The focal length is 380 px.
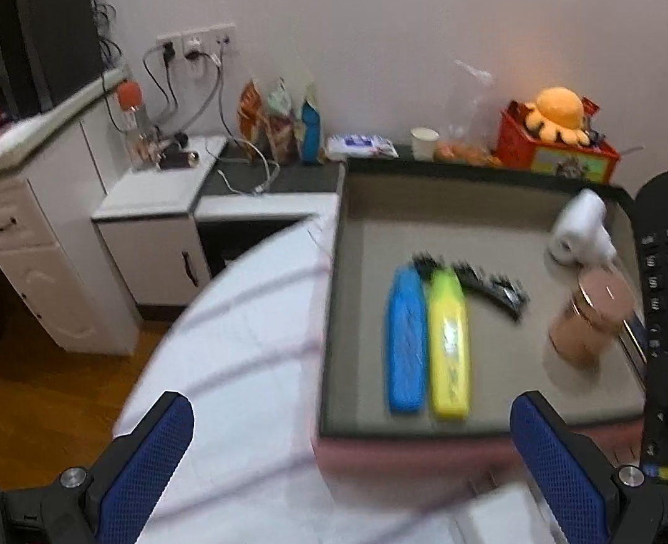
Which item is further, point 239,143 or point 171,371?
point 239,143

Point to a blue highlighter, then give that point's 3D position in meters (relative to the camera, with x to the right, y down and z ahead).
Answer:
[408,335], at (0.047, 0.040, 0.238)

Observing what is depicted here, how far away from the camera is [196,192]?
91.7 cm

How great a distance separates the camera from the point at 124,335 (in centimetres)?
105.0

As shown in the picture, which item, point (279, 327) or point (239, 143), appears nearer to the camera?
point (279, 327)

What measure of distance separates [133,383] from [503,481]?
43.75 inches

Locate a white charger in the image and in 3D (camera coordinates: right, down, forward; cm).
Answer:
(508,535), at (8.5, 13.0, 14.3)

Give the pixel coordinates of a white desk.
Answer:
[15, 223]

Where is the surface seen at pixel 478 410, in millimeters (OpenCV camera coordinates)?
(88, 84, 211)

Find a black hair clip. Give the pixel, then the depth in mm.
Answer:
[492,288], 266 mm

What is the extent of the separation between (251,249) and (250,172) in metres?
0.223

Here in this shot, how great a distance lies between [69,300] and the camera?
881mm

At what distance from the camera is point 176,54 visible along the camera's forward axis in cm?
92.3

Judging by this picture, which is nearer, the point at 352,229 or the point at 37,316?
the point at 352,229

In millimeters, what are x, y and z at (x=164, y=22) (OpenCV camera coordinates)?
(-496, -723, 867)

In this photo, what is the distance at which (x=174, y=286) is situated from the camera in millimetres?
1058

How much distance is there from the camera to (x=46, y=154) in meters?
0.668

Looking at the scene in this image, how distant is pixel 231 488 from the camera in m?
0.182

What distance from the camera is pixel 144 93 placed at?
3.284 ft

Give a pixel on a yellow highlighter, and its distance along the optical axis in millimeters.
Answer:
(448, 341), 231 millimeters

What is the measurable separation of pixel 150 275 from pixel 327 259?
34.94 inches

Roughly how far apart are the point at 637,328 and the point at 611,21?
3.718 feet

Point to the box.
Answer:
(339, 273)
